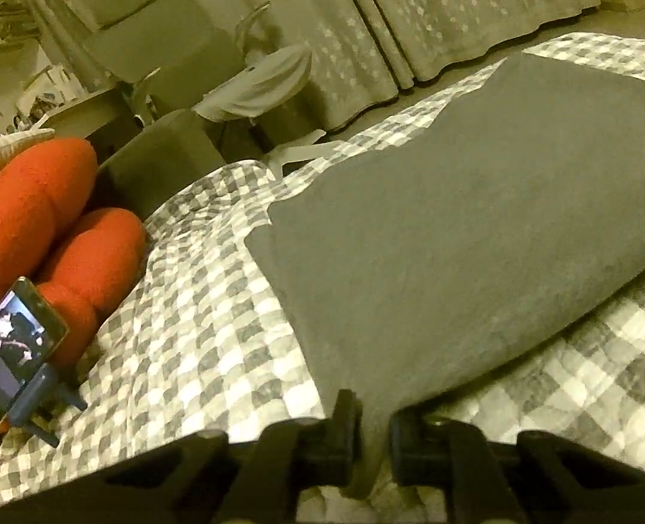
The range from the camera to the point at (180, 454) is 8.1 centimetres.
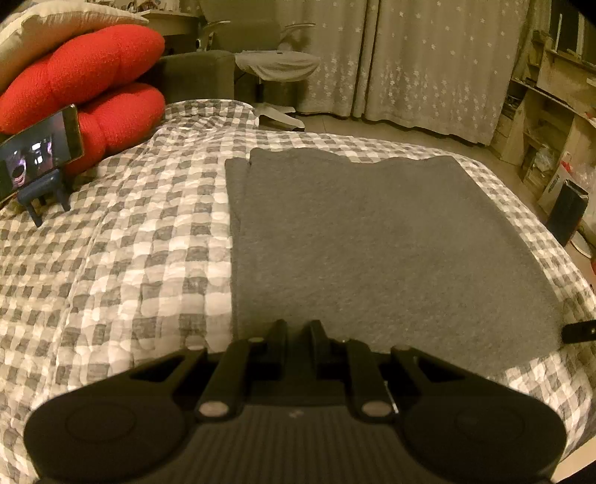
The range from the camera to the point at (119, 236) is 22.5 centimetres.
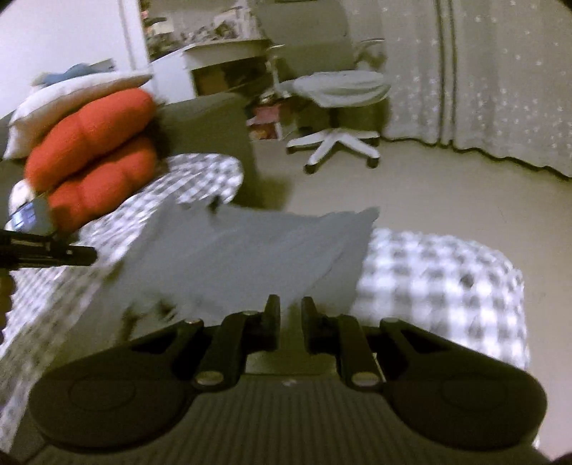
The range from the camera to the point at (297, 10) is 108.2 centimetres.
